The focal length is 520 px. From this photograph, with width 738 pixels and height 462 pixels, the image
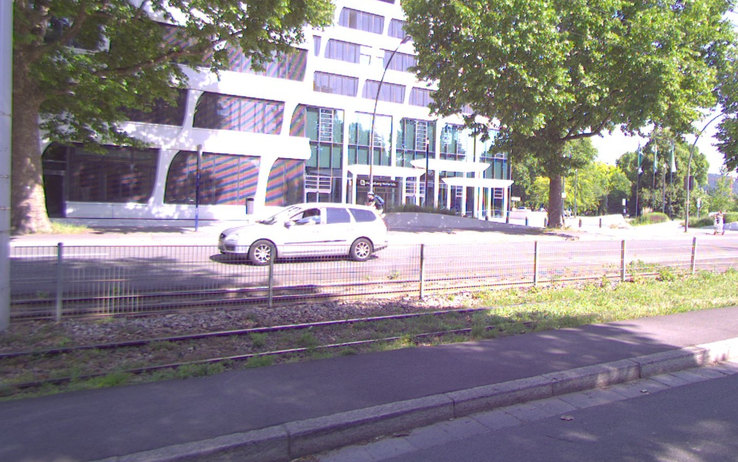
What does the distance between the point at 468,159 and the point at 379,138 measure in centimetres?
1141

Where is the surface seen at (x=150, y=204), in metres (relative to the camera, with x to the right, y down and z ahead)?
(-12.45, -1.50, 31.64)

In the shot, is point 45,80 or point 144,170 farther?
point 144,170

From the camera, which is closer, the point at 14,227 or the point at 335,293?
the point at 335,293

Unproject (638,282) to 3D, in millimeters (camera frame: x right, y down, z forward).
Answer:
(5279, 988, 9766)

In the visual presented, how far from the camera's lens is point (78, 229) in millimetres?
19535

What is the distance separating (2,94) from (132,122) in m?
26.9

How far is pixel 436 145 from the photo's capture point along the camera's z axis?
2408 inches

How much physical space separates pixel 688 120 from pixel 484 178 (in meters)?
31.4

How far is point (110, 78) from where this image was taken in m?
18.3

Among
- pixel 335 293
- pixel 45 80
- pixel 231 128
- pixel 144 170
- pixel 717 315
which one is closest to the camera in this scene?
pixel 717 315

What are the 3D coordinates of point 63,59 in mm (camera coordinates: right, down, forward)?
(-9662, -5277, 17707)

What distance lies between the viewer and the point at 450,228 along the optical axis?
86.4 ft

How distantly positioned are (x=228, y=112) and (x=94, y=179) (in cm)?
814

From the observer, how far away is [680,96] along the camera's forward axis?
22728mm

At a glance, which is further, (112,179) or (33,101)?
(112,179)

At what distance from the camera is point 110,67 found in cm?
2000

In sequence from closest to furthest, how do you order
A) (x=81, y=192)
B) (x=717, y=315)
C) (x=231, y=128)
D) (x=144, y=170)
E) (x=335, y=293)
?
(x=717, y=315)
(x=335, y=293)
(x=81, y=192)
(x=231, y=128)
(x=144, y=170)

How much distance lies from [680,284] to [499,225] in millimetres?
20488

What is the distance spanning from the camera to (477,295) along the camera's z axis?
8712 mm

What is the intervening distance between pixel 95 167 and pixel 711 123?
45919 mm

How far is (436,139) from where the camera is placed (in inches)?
2406

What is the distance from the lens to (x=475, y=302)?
8091mm
